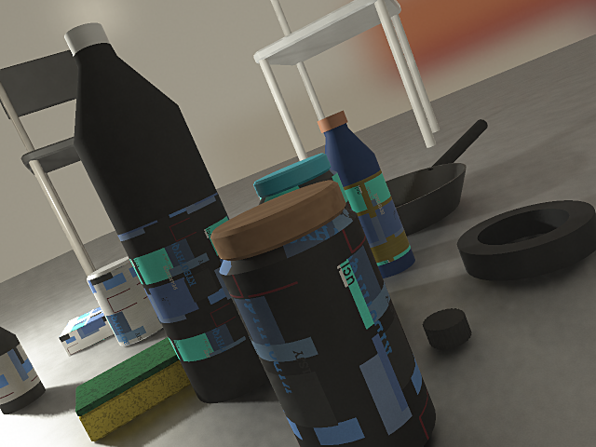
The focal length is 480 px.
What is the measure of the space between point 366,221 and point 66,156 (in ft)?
5.014

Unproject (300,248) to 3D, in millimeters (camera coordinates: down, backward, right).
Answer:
(11, -214, 1)

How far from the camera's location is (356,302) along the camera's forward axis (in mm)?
222

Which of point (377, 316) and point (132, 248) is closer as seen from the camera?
point (377, 316)

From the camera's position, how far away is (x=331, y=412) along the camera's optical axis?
22.6 cm

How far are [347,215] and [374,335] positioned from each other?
5.9cm

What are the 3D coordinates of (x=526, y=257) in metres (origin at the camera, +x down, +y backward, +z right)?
(0.026, -0.372, 0.178)

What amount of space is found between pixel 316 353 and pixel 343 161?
0.295 meters

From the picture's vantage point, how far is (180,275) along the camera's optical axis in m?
0.364

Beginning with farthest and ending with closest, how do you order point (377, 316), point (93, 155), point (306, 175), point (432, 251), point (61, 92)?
point (61, 92) > point (432, 251) > point (306, 175) > point (93, 155) > point (377, 316)

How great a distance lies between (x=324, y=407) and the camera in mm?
227

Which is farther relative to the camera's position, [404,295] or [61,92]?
[61,92]

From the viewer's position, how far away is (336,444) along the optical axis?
23.1 cm

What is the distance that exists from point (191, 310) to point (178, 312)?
1.1 cm

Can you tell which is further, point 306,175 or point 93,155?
point 306,175

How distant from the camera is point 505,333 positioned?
1.033ft

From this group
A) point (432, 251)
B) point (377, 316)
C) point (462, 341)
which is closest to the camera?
point (377, 316)

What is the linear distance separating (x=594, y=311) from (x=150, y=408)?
361mm

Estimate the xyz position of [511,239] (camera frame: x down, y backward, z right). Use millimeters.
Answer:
(16, -461, 206)

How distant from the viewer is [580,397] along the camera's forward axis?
0.773 ft

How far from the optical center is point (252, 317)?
229mm

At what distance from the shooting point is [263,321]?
225mm

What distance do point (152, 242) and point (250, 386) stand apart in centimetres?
13.8
